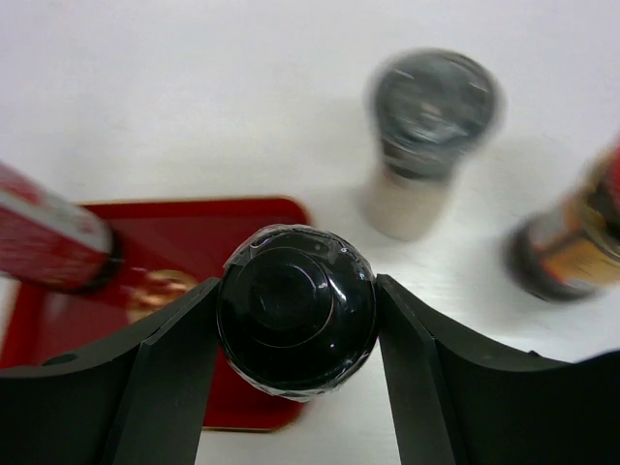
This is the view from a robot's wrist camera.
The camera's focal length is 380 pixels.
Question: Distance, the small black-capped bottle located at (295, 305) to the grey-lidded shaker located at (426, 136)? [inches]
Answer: Roughly 4.2 inches.

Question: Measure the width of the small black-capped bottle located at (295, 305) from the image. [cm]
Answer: Around 5.2 centimetres across.

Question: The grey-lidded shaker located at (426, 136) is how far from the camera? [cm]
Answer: Maybe 17.6 centimetres.

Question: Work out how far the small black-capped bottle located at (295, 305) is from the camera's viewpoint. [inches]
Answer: Approximately 4.5 inches.

